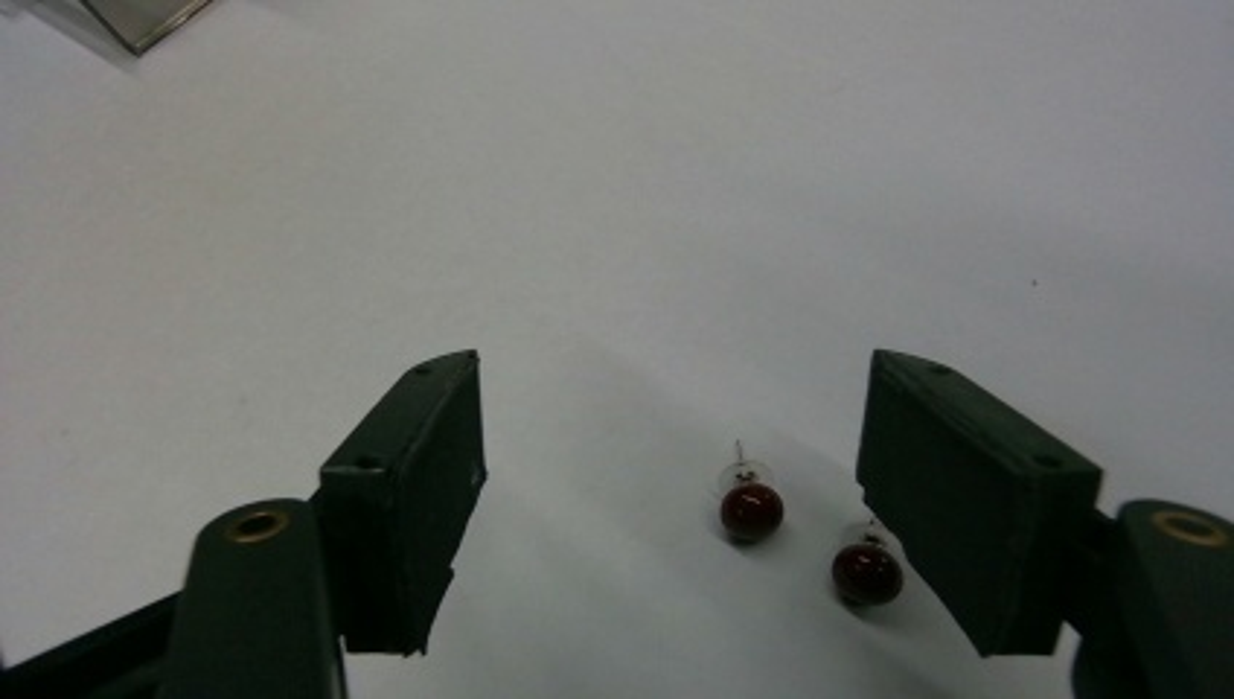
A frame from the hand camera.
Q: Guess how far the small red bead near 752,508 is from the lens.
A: Roughly 11.6 cm
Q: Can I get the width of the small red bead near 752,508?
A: Roughly 1.1 cm
